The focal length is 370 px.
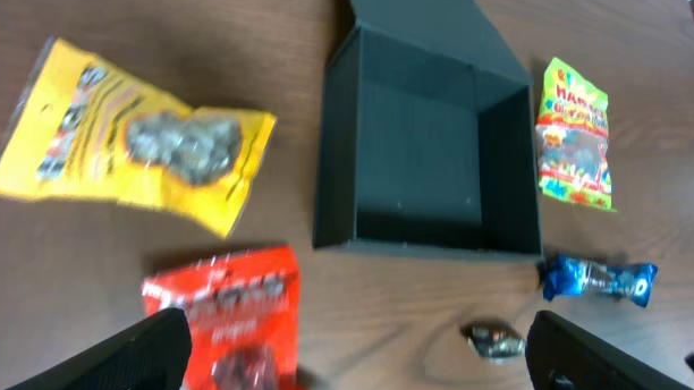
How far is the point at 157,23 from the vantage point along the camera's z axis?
0.316 meters

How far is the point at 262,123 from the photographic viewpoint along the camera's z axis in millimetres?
303

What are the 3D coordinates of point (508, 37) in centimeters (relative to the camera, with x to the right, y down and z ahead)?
(22.3, -21.7, 50.3)

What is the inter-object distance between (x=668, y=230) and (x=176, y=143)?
0.714 m

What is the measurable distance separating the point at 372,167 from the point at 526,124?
165 mm

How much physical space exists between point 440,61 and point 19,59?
0.338m

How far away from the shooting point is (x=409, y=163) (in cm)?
38.9

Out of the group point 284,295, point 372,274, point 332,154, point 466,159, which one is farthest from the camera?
point 466,159

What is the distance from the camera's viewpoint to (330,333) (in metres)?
0.324

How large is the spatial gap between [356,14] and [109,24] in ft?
0.659

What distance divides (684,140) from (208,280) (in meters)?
0.827

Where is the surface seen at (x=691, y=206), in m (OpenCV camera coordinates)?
(0.594, 0.021, 0.615)

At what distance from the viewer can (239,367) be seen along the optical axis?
0.251 metres

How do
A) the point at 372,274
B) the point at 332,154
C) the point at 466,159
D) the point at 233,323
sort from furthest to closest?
the point at 466,159 > the point at 372,274 > the point at 332,154 > the point at 233,323

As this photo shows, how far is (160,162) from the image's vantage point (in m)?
0.271

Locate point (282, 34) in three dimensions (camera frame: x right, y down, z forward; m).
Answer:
(-0.063, -0.157, 0.363)

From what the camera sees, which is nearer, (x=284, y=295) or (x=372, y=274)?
(x=284, y=295)

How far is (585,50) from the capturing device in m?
0.575

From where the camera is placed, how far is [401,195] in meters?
0.378

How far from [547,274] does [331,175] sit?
0.942 ft

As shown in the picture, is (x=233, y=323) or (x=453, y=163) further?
(x=453, y=163)

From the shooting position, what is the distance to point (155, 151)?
0.270 m

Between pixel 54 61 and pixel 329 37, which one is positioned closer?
pixel 54 61
